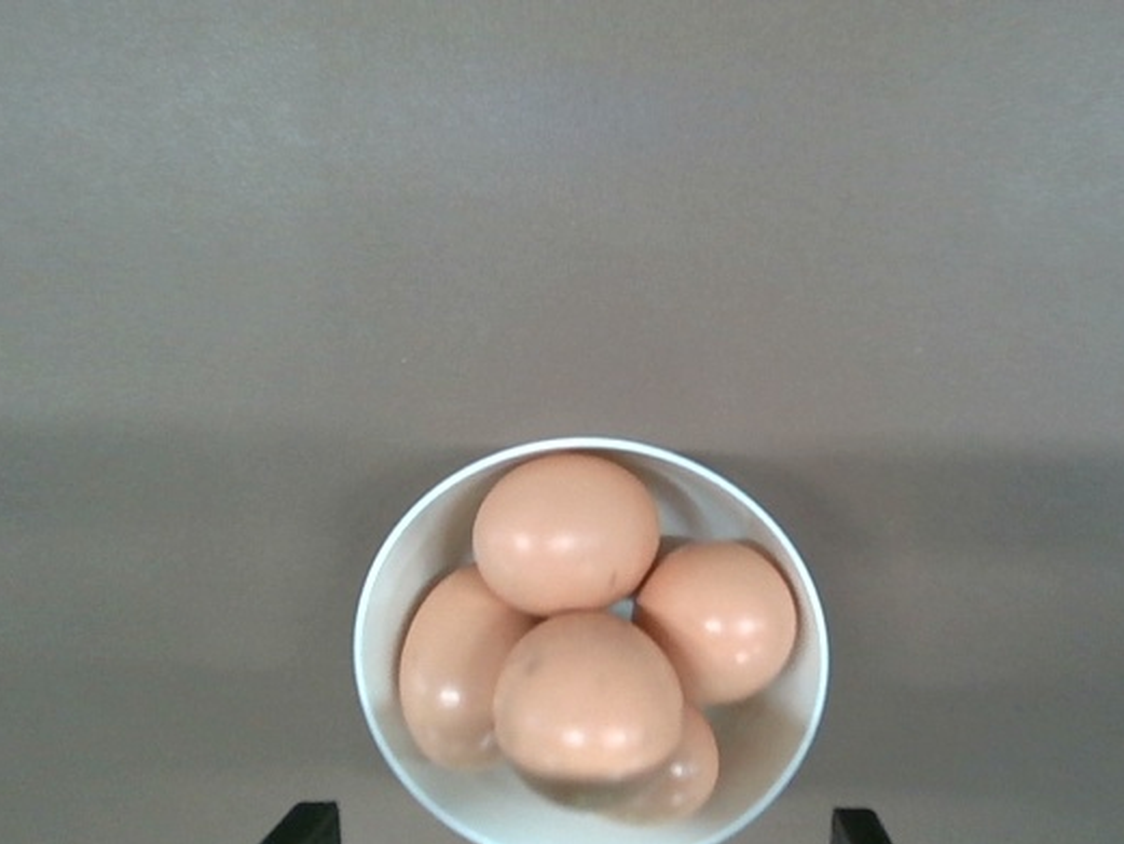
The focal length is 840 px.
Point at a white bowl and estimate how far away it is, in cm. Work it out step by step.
Location: (764, 734)
Edges: (354, 656), (827, 656)
Span in pixels = 827 - 354 = 473 px
Physical span ≈ 12.0 cm
Depth = focal length · physical span / span in pixels = 840 · 12.0 / 473 = 21.3 cm
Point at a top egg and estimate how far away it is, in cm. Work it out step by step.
Location: (568, 529)
Edges: (473, 534), (659, 534)
Span in pixels = 659 - 473 = 186 px
Physical span ≈ 4.5 cm
Depth = focal length · physical span / span in pixels = 840 · 4.5 / 186 = 20.3 cm
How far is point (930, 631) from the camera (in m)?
0.258
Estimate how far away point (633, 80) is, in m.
0.218
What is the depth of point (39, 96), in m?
0.219
